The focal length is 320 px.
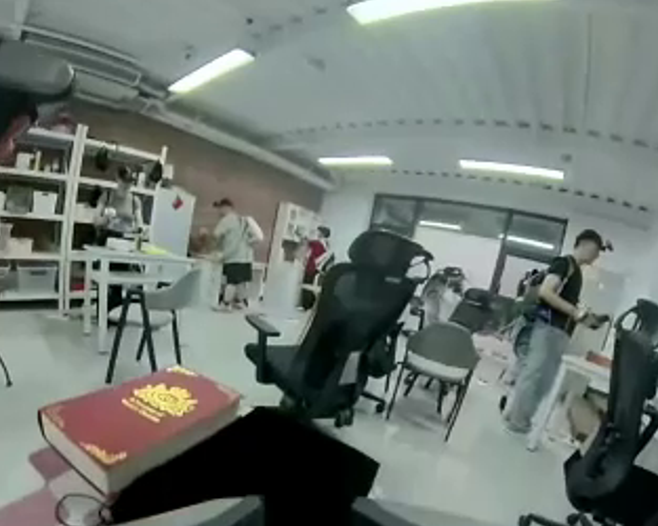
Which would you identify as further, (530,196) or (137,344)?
(530,196)

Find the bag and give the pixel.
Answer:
(261, 478)

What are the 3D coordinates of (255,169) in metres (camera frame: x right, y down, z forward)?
(-1.226, -1.625, 5.429)

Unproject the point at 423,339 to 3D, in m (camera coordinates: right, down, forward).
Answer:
(0.609, 0.469, 1.939)

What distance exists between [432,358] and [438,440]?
0.575 meters

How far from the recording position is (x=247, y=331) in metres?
3.557

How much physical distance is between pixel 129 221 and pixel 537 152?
14.536 feet

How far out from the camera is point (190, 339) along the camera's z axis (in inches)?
111.36

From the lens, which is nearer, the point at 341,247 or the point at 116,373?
the point at 116,373

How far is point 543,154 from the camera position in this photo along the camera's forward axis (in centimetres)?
350.6

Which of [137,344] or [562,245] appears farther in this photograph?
[562,245]

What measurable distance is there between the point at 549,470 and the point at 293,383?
6.350ft

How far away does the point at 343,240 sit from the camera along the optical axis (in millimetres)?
6065

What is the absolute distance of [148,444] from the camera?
0.986 ft

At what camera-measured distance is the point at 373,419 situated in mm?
1974

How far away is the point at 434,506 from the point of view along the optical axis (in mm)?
1163

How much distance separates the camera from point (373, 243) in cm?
120.0

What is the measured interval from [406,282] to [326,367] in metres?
0.496
